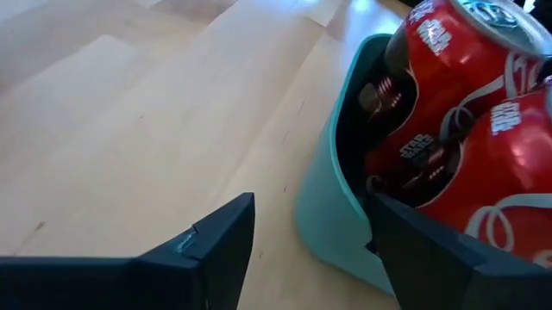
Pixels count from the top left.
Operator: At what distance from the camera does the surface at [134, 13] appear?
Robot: 23.2 cm.
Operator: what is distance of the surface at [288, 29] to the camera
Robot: 29.2 cm.
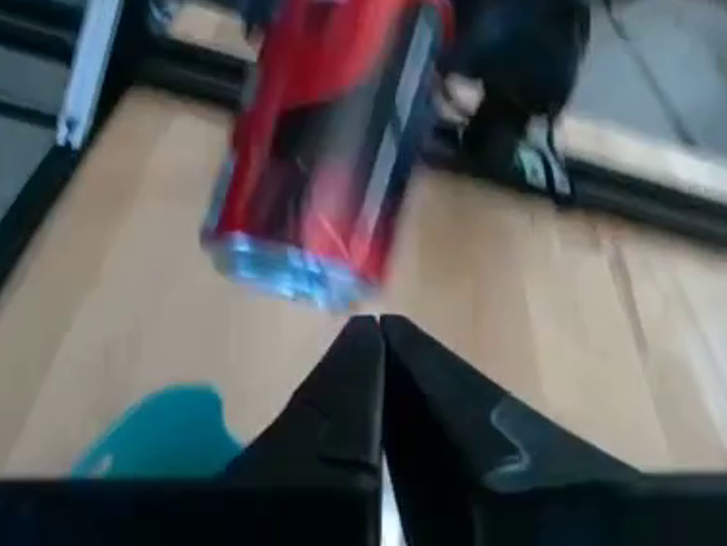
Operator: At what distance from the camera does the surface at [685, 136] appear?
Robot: 291.7 cm.
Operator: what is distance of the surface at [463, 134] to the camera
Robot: 63.8 cm.
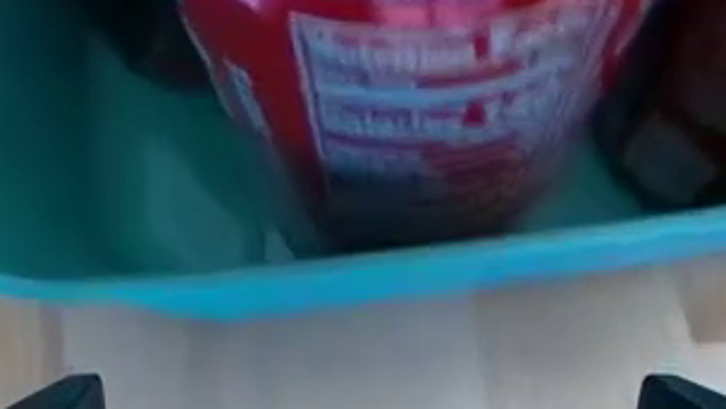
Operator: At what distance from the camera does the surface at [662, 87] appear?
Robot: 15.0 cm.
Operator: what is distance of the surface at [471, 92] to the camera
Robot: 9.0 cm.
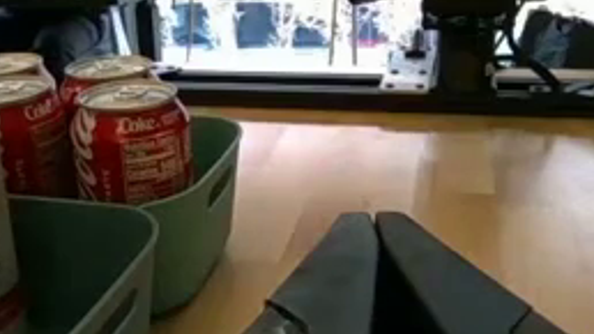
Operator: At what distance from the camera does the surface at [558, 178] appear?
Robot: 62.5 cm.
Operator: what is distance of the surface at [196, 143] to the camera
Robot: 51.0 cm.
